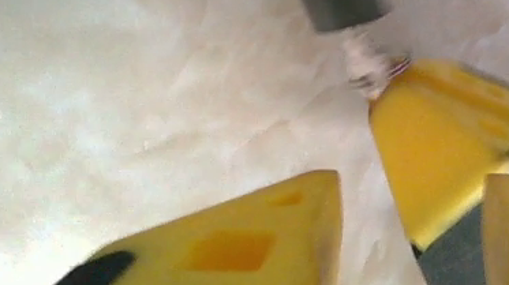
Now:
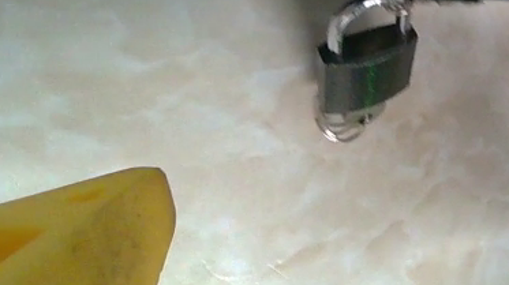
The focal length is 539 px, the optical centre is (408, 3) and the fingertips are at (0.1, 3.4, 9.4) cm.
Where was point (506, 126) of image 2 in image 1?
[407, 37]
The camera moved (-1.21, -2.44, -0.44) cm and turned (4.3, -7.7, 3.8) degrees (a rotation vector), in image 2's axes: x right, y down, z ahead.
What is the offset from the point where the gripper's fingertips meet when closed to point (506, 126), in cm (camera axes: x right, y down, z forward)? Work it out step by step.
Match in image 1: (407, 37)
Lens distortion: small
With the camera's turn undone = (407, 37) rotated by (-4.3, 7.7, -3.8) degrees = (484, 76)
Parallax in y = 76 − 126 = -50 px
Pixels from centre = 76 − 3 = 73 px
Depth = (focal length × move down − pixels from centre × move ahead) / parallax = (539 × (-2.44) − 73 × (-0.44)) / (-50) = (-1315.16 − (-32.12)) / (-50) = -1283.04 / (-50) = 25.7 cm
Right of the camera = (x − centre x) × depth / focal length = (506 − 408) × 25.7 / 539 = 4.7 cm
Down from the camera = (y − centre y) × depth / focal length = (126 − 3) × 25.7 / 539 = 5.9 cm
From the fingertips = (right, down, depth) − fingertips = (4.7, 5.9, 25.7) − (0.1, 3.4, 9.4) = (4.6, 2.5, 16.3) cm
Between the fingers? no
